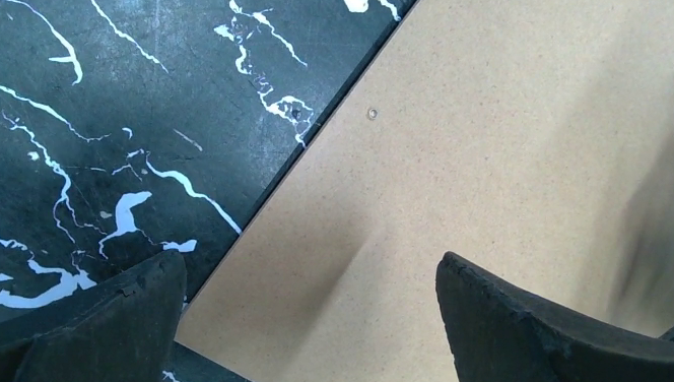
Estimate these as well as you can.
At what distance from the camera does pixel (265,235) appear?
Close to 16.1 cm.
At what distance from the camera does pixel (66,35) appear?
Close to 12.4 cm.
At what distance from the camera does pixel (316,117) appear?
Close to 16.5 cm.
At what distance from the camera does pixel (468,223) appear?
Close to 20.7 cm.
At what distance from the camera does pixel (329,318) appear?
Close to 17.9 cm.
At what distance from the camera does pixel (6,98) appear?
Close to 11.9 cm.
